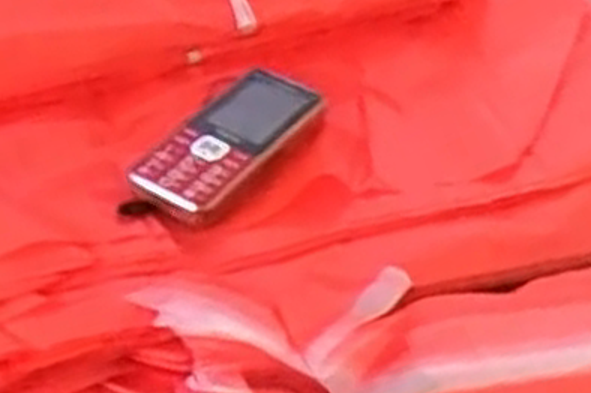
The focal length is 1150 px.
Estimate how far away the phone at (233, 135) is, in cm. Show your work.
Edge pixels: (125, 215), (288, 78)
Actual size across the line of sight ≈ 12.1 cm
Apparent size = √((288 − 125)² + (215 − 78)²) = 213 px
Depth = focal length × actual size ÷ apparent size = 1150 × 12.1 ÷ 213 = 65.3 cm
